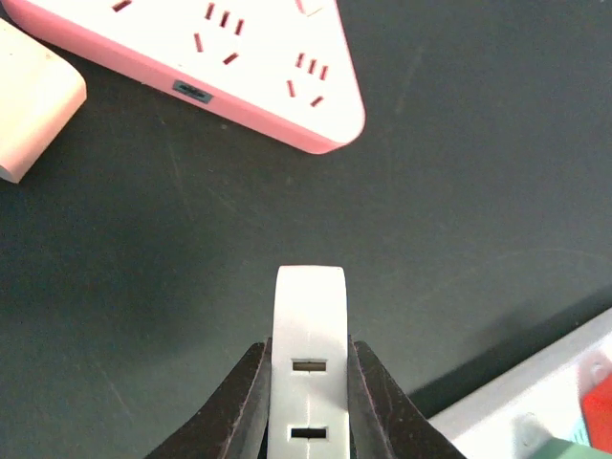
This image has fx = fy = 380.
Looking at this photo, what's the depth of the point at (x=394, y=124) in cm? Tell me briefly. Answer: Its depth is about 23.9 centimeters.
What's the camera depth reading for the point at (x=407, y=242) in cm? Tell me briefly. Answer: Close to 22.9 centimeters.
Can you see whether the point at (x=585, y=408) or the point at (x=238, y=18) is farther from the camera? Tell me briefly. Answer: The point at (x=585, y=408) is further.
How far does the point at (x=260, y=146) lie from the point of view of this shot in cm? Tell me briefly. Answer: Looks like 19.1 centimeters.
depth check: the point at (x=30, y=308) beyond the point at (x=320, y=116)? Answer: no
